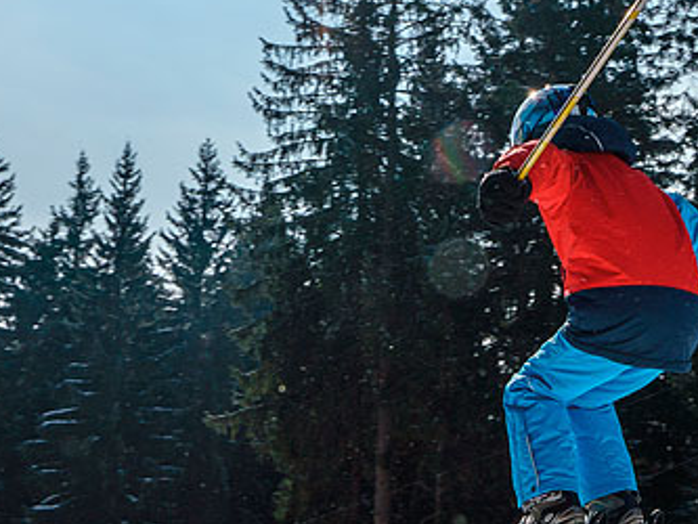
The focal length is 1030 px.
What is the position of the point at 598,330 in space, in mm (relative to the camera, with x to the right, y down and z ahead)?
(1042, 282, 4261)

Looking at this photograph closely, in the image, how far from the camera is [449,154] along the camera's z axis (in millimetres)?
22299

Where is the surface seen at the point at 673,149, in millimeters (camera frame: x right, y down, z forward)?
(7298, -2612, 22726)

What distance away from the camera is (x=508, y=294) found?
22.1m

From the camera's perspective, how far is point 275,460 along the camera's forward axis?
74.4 feet

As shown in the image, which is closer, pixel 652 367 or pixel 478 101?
pixel 652 367

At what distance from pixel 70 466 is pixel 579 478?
110 ft

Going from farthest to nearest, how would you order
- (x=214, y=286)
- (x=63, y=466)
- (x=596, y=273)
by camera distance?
(x=214, y=286), (x=63, y=466), (x=596, y=273)

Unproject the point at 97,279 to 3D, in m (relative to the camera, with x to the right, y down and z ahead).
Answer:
(-8.66, 0.76, 40.92)

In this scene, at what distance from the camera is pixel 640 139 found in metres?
22.3

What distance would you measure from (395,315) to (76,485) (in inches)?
726

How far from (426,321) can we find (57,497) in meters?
19.1

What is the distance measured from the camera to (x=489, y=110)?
22631 mm

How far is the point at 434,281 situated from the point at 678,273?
17.3 m

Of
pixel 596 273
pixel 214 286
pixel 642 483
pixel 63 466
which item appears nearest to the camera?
pixel 596 273

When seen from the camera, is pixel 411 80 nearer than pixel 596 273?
No

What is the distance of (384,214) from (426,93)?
115 inches

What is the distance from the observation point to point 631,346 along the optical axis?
4.27 metres

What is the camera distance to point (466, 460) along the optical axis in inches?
839

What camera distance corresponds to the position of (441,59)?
23.4 metres

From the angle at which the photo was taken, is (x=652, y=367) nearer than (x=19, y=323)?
Yes

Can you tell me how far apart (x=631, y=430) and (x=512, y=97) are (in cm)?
753

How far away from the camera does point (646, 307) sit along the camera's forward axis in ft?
13.9
